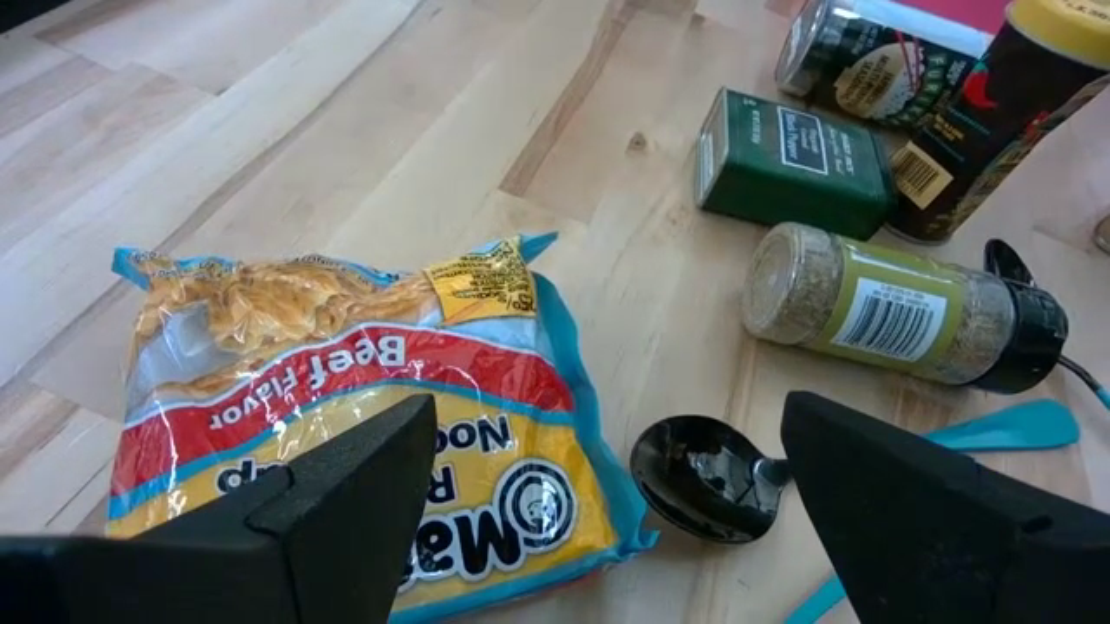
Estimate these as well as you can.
**If this photo were cropped to just its right half, would most of the herb shaker at x=854, y=300 survive the crop?**
yes

**Which vertical edge of the picture, left or right, is nearest to the packet at x=283, y=347?**
left

**Which half of the photo should I crop off to keep the part of the green tin at x=791, y=165, left or right?**
left

**If the image were flipped only top to bottom, which side of the herb shaker at x=854, y=300 would the packet at x=283, y=347 be on, right or left?**
left

